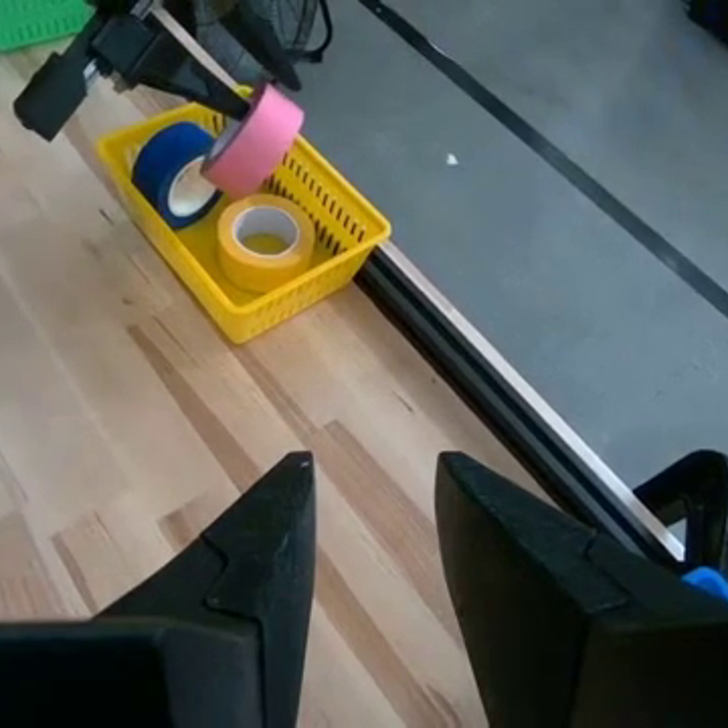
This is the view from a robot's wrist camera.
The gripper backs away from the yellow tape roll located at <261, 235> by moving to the right.
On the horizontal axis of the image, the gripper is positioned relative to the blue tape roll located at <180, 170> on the right.
